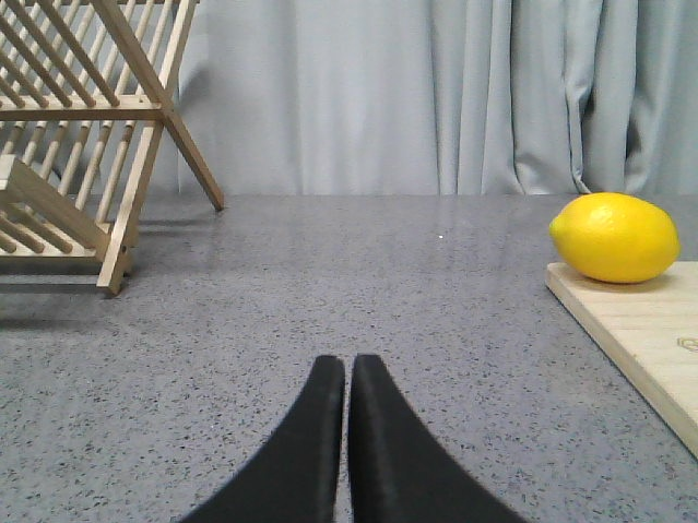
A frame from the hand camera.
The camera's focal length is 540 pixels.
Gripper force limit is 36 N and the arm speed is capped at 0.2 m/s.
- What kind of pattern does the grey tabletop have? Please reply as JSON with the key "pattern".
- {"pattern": "speckled"}
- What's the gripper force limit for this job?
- The gripper force limit is 36 N.
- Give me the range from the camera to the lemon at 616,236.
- Approx. 36.5 centimeters
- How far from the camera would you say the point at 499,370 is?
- Approx. 32.4 centimeters
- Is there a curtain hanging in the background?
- Yes, there is.
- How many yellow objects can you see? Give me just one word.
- One
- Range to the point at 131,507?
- Approx. 23.1 centimeters
